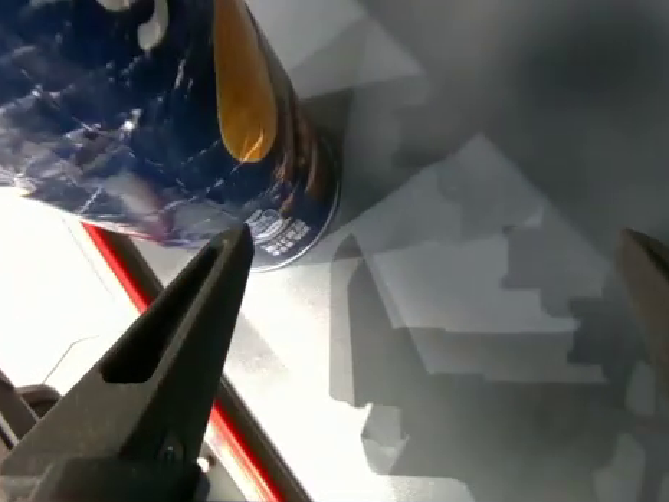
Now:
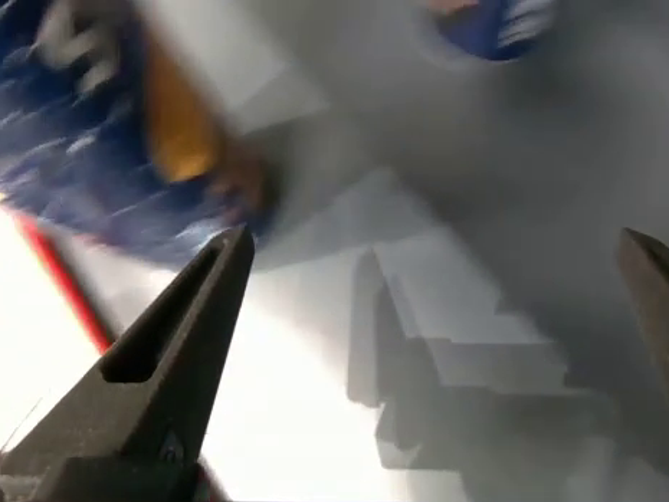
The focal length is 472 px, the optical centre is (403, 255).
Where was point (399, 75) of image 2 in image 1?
[469, 38]
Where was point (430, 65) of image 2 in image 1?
[505, 26]
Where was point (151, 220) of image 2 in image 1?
[209, 213]
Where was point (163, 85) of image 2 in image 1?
[230, 44]
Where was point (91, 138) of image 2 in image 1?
[145, 113]
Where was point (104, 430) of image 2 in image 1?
on the gripper
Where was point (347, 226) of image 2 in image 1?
[413, 212]
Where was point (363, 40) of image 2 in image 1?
out of view
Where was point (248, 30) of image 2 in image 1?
out of view
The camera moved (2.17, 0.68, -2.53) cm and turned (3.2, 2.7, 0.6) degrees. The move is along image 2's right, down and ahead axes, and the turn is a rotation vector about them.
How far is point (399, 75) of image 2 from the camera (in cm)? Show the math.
Same point in image 1: (469, 38)
Lens distortion: small
With the camera's turn undone = (469, 38) rotated by (-3.2, -2.7, -0.6) degrees = (443, 70)
Parallax in x = 443 - 399 = 44 px
Pixels from centre = 443 - 403 = 40 px
Depth = (focal length * move right - pixels from centre * move ahead) / parallax = (472 * 2.17 - 40 * (-2.53)) / 44 = (1024.24 - (-101.2)) / 44 = 1125.44 / 44 = 25.6 cm
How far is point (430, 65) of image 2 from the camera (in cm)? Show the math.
Same point in image 1: (505, 26)
Lens distortion: small
With the camera's turn undone = (505, 26) rotated by (-3.2, -2.7, -0.6) degrees = (478, 59)
Parallax in x = 478 - 430 = 48 px
Pixels from centre = 478 - 403 = 75 px
Depth = (focal length * move right - pixels from centre * move ahead) / parallax = (472 * 2.17 - 75 * (-2.53)) / 48 = (1024.24 - (-189.75)) / 48 = 1213.99 / 48 = 25.3 cm
